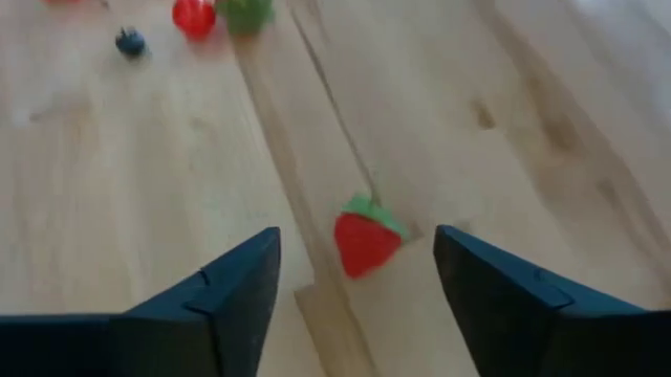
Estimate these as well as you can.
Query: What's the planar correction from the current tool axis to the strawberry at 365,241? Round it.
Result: right: 0.01 meters, then down: 0.03 meters
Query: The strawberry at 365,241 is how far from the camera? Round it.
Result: ~0.17 meters
